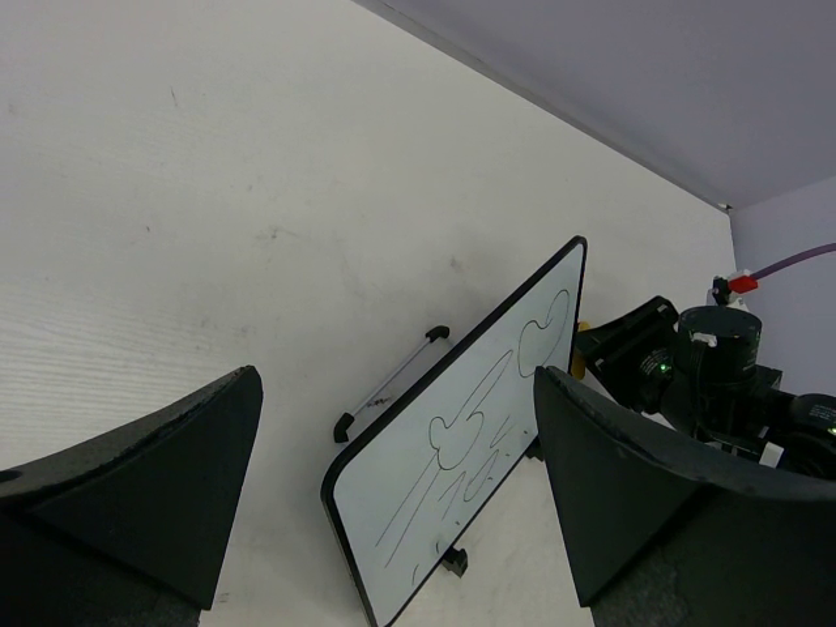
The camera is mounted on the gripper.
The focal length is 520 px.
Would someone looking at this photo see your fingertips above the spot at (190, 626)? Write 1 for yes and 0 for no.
1
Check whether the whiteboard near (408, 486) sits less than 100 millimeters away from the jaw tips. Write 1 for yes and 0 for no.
0
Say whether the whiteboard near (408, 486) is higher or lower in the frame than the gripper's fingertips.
lower
